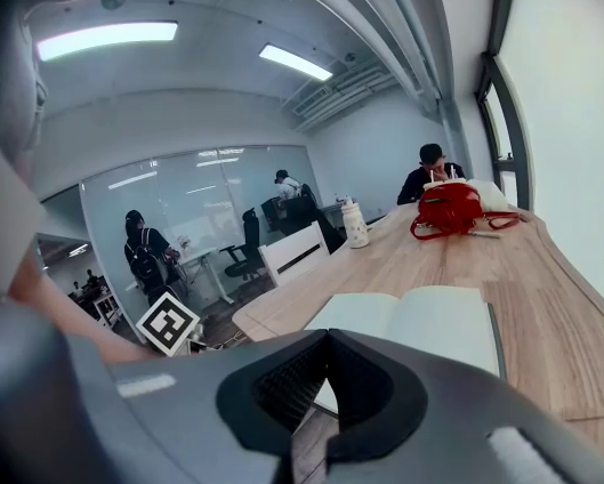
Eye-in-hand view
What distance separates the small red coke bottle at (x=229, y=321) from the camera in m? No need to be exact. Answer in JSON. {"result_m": null}
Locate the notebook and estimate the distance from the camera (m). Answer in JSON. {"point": [417, 315], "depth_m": 0.20}
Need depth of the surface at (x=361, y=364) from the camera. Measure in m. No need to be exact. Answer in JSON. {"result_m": 0.06}
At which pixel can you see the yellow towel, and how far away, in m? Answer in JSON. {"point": null, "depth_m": null}
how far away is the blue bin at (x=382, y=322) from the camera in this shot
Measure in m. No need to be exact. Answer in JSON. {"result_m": null}
